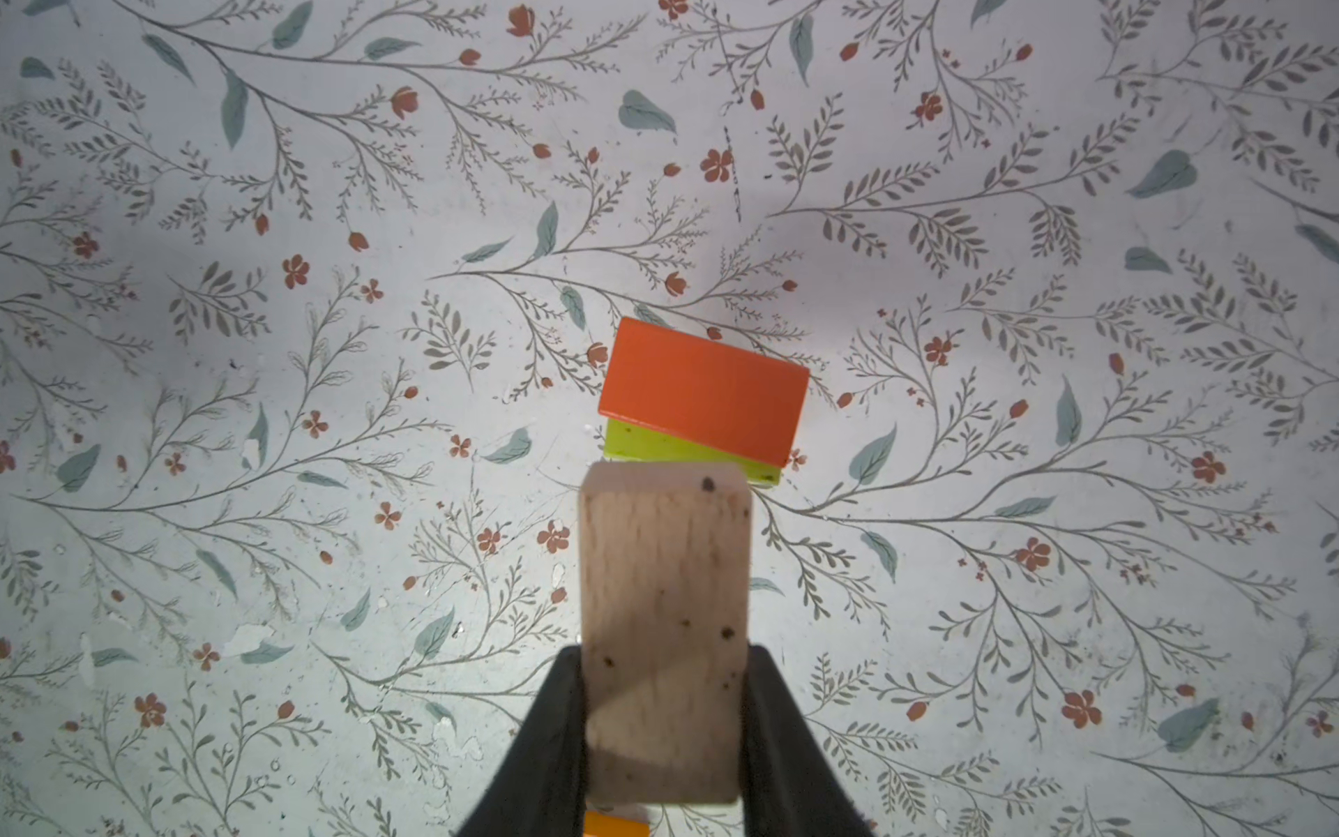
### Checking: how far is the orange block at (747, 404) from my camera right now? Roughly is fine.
About 138 mm.

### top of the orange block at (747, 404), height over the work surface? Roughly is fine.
About 105 mm.

